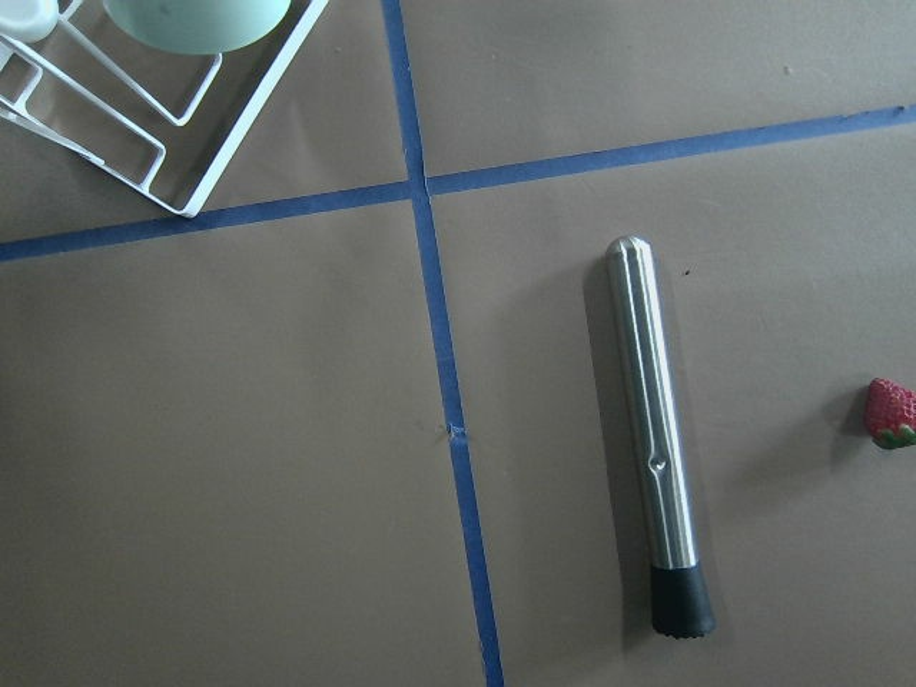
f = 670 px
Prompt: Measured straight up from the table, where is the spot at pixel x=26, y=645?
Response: about 0.0 cm

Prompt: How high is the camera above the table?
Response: about 35.8 cm

